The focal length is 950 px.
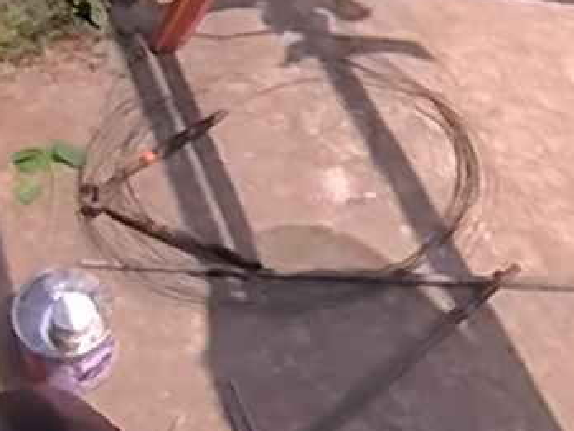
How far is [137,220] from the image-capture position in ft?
3.49

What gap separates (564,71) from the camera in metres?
1.24

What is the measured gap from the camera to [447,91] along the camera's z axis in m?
1.22

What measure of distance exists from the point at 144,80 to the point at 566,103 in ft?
1.72

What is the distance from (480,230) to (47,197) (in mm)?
490

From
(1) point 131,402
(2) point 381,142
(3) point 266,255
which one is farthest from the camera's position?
(2) point 381,142

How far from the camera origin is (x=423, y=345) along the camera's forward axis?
3.360 feet

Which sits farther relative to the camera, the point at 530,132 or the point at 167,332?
the point at 530,132

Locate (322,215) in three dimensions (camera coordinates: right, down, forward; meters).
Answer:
(0.039, -0.001, 1.100)

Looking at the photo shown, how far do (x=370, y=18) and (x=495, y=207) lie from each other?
1.046 ft

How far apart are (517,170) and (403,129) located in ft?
0.46

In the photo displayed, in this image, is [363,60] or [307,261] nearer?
[307,261]

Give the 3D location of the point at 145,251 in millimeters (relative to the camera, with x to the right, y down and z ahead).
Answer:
(-156, 41, 1048)

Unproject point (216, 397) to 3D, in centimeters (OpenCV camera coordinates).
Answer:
(-7.2, 18.1, 97.4)

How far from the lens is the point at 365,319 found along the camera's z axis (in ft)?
3.37

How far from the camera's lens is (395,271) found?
1.06 metres

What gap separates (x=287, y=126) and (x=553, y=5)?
16.77 inches

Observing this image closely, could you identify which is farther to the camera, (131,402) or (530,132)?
(530,132)

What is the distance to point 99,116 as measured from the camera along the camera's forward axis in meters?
1.14

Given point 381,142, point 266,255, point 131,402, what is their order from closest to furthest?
point 131,402
point 266,255
point 381,142

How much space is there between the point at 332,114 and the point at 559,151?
0.885 ft

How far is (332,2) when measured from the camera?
129.0 cm

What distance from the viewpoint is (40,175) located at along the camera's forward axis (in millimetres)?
1078
